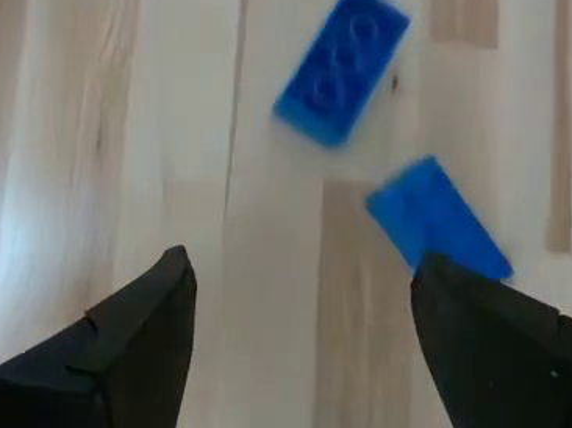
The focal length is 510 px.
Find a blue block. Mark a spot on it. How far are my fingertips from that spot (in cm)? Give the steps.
Where the fingertips would meet: pixel (301, 277), depth: about 11.0 cm
Blue block: pixel (321, 103), depth: about 20.7 cm
Ahead = object depth - fingertip depth = 20.7 - 11.0 = 9.7 cm
Right of the fingertips: about 1.7 cm
Down from the fingertips: about -5.4 cm
Total distance = sqrt(ahead^2 + right^2 + down^2) = sqrt(9.7^2 + 1.7^2 + (-5.4)^2) = 11.2 cm
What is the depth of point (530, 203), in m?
0.250
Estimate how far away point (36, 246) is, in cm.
19.8
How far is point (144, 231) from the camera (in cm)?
20.7
